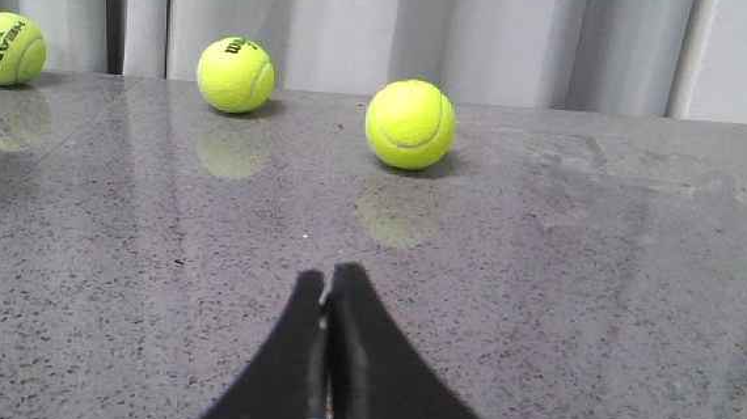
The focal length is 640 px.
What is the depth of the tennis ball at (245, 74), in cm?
55.7
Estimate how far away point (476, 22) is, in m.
0.668
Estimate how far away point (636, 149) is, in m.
0.581
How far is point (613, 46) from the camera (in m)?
0.673
